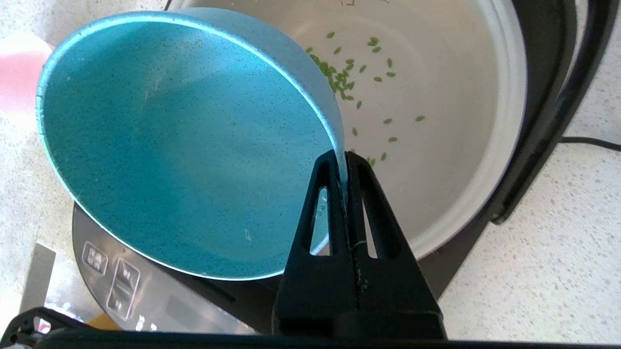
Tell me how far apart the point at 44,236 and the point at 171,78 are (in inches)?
19.44

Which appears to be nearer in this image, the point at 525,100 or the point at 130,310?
the point at 525,100

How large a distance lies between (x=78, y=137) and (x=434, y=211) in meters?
0.200

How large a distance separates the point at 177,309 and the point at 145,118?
138mm

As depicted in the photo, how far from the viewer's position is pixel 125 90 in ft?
0.452

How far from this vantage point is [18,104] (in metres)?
0.456

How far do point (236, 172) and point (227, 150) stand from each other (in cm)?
1.3

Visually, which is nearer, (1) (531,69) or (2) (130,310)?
(1) (531,69)

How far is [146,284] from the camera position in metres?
0.221

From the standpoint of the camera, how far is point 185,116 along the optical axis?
16.0cm

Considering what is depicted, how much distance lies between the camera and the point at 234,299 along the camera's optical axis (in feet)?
0.691

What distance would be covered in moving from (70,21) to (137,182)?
426mm

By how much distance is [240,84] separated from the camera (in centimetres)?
15.0

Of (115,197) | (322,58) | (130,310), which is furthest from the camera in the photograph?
(322,58)

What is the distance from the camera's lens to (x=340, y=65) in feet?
1.004

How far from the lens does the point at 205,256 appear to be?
16.0 centimetres

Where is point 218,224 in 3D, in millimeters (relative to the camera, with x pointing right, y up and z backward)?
(-51, -27, -169)

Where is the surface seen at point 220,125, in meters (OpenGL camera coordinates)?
(-0.048, 0.026, -0.165)

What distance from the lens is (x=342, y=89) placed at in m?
0.307

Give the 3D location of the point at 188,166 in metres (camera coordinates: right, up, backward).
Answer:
(-0.068, 0.004, -0.170)

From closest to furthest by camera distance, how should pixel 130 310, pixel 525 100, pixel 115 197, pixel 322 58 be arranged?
pixel 115 197
pixel 525 100
pixel 130 310
pixel 322 58

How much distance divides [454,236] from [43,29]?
58.6 cm

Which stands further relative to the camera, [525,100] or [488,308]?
[488,308]
